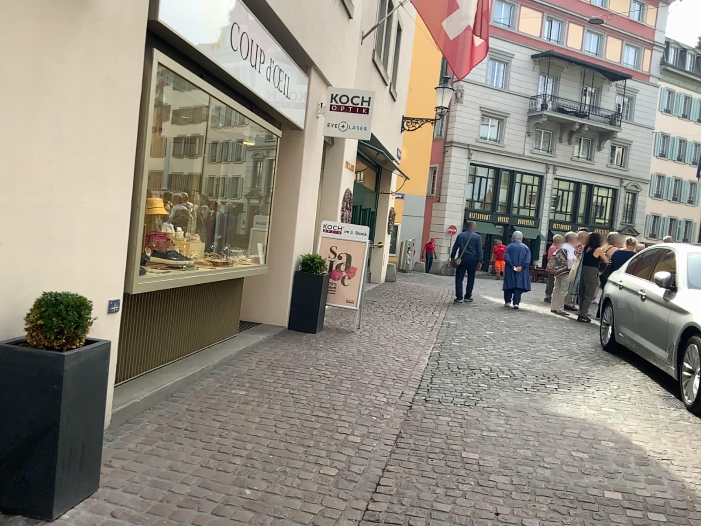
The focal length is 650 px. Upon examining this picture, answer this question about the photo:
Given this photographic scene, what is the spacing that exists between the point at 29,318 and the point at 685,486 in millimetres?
3515

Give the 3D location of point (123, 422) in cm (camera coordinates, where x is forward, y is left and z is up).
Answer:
(384, 134, -94)

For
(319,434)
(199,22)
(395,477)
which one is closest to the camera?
(395,477)

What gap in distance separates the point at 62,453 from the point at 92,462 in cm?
31

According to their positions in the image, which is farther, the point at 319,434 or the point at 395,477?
the point at 319,434

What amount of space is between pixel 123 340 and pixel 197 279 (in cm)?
69

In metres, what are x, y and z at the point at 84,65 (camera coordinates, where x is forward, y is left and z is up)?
(3.11, 1.29, 0.95)

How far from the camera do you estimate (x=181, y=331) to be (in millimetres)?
4905

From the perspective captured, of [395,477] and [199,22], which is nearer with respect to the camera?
[395,477]

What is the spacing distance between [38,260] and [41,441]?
31.8 inches

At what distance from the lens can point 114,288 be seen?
3.62 metres

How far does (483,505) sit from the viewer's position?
325 centimetres

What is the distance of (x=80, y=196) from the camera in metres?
3.21

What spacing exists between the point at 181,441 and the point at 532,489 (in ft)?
6.39

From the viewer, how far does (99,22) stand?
3.21 m

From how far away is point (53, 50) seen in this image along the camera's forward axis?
9.42 ft

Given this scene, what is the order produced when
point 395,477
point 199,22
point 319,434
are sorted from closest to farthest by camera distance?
point 395,477
point 319,434
point 199,22

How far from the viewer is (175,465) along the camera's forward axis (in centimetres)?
336

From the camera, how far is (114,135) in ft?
11.3

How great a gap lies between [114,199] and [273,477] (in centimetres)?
172

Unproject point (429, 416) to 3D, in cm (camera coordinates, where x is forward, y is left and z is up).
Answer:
(474, -57, -112)

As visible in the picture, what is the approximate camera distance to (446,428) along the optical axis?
4.48 m
